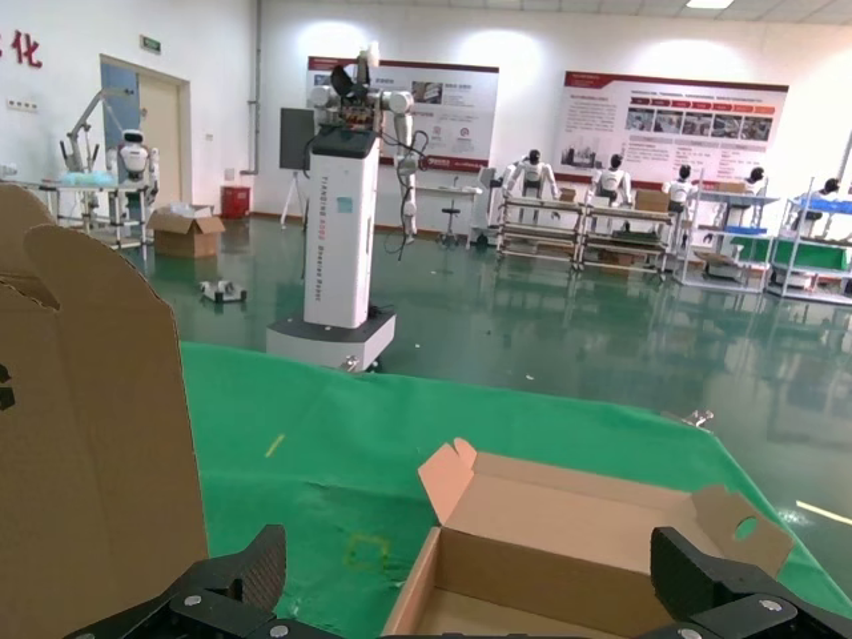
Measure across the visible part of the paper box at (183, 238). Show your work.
Physical size: about 35.4 cm
Edges: (181, 256), (187, 218)
Apparent size = sqrt((187 - 181)^2 + (256 - 218)^2) = 38 px
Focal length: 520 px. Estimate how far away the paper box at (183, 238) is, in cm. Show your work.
Distance = focal length * physical size / apparent size = 520 * 35.4 / 38 = 484.4 cm
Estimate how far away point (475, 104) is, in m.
6.289
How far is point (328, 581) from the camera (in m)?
0.416
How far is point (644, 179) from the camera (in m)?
6.169
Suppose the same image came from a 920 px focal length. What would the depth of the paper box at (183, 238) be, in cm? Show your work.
Distance = focal length * physical size / apparent size = 920 * 35.4 / 38 = 857.1 cm
